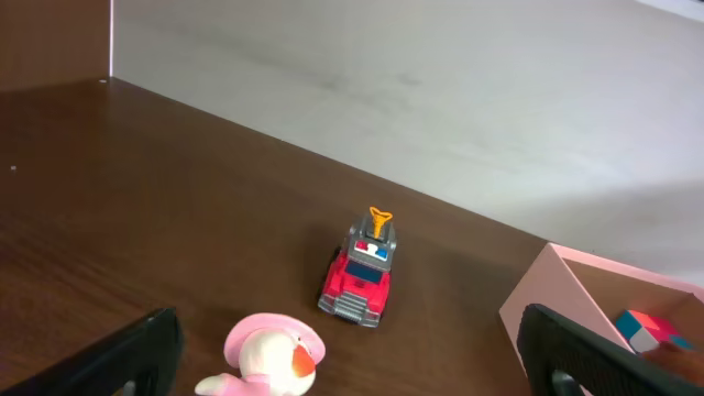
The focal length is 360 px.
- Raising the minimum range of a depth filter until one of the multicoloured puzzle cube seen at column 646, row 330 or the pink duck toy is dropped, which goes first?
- the pink duck toy
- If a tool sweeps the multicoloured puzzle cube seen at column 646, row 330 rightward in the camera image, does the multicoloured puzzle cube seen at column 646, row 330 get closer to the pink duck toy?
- no
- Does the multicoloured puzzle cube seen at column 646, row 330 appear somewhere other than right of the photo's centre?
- no
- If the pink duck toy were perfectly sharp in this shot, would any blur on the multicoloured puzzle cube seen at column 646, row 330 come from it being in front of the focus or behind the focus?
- behind the focus
